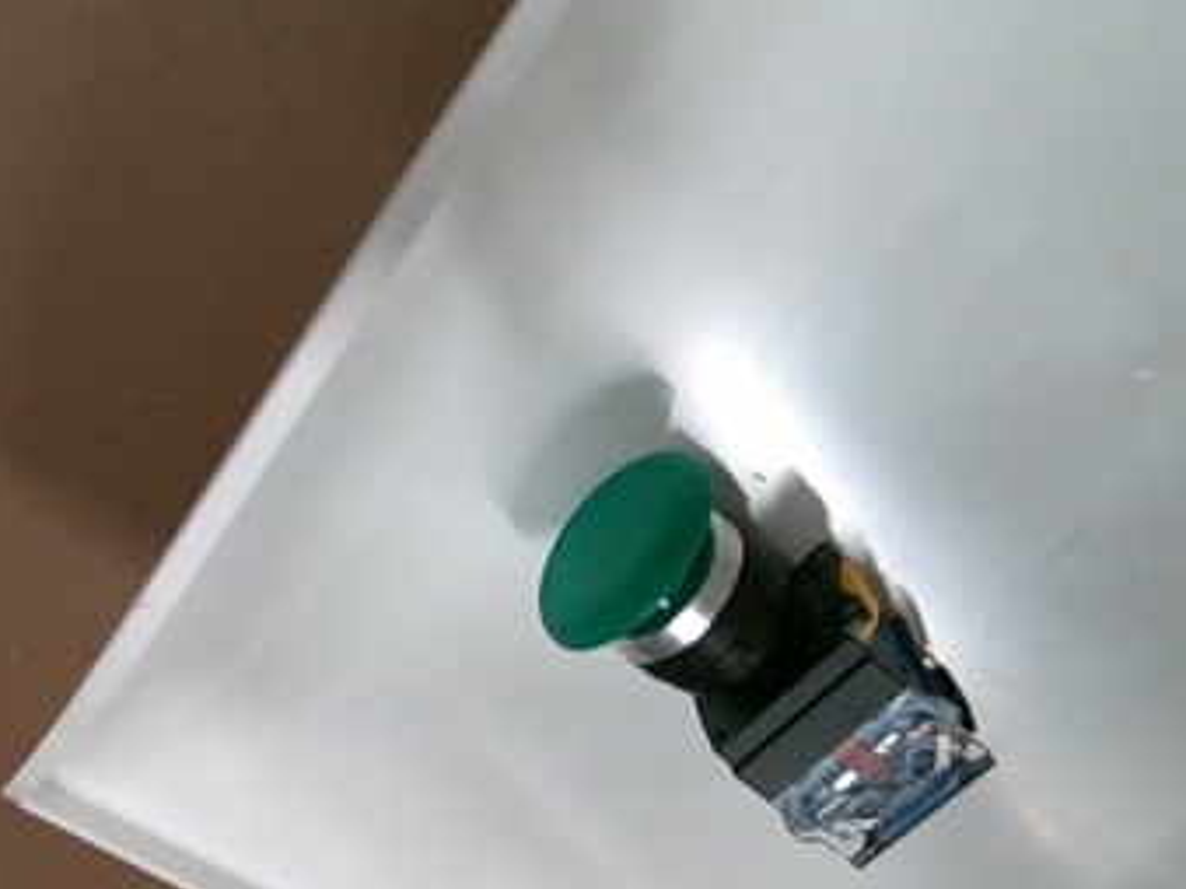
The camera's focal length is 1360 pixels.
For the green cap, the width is 3.7 cm.
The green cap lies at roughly 22.0 cm from the camera.
